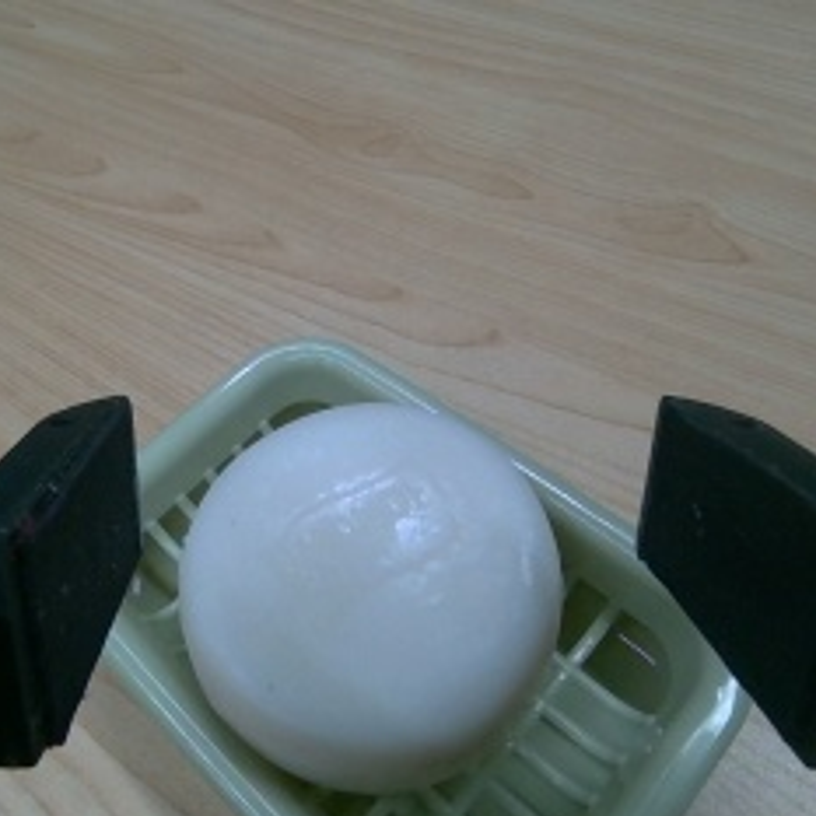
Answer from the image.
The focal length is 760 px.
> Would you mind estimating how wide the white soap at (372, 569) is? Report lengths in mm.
63 mm
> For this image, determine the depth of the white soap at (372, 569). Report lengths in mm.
123 mm
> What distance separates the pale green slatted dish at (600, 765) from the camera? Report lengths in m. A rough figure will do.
0.13 m
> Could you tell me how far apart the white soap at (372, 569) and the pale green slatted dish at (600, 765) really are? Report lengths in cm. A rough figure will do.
5 cm
